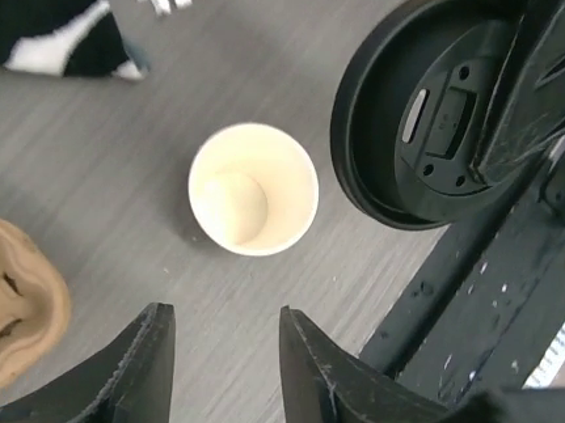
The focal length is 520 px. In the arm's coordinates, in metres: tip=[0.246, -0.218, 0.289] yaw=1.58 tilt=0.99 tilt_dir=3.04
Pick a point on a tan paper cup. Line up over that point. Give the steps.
Tan paper cup: pixel (252, 174)
Going straight down, the gripper lands at: (172, 311)
Offset right in the picture ≈ 0.063 m
Offset up in the picture ≈ 0.111 m
Picture right, in the arm's axes = (cos(yaw), sin(yaw)) = (cos(1.58), sin(1.58)) = (-0.009, 1.000)
Picture up, in the arm's axes = (-sin(yaw), cos(yaw)) = (-1.000, -0.009)
Move = offset right · picture right + offset up · picture up = 0.063 · (-0.009, 1.000) + 0.111 · (-1.000, -0.009) = (-0.112, 0.062) m
Target = tip + move = (0.246, -0.218) + (-0.112, 0.062) = (0.134, -0.156) m
Distance to move = √((-0.112)² + 0.062²) = 0.128 m
Lined up already (within 0.02 m)? 0.128 ≥ 0.02, so no
